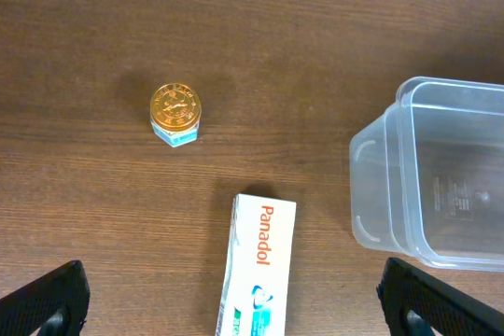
Q: Starting from the current fingertip position, how should the arm move in the gripper frame to reach the white box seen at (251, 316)?
A: right: 0.011 m; down: 0.130 m; forward: 0.086 m
Q: Starting from the current fingertip position, how should the arm move in the gripper frame to reach the gold lid?
A: left: 0.049 m; up: 0.010 m; forward: 0.164 m
